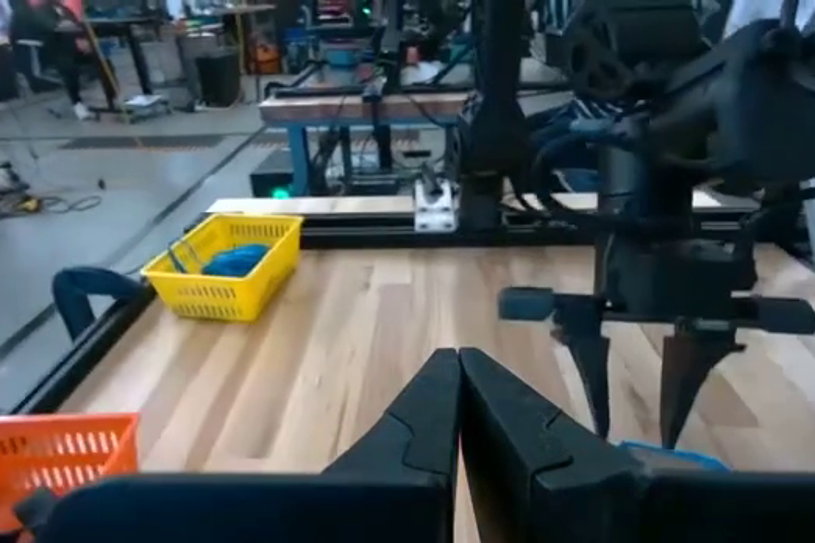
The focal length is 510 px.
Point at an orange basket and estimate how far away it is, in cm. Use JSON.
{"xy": [0, 457], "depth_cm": 31.6}
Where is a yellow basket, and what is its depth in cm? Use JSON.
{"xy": [230, 298], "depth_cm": 48.1}
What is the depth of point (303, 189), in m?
1.688
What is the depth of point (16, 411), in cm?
37.2
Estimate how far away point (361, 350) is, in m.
0.458
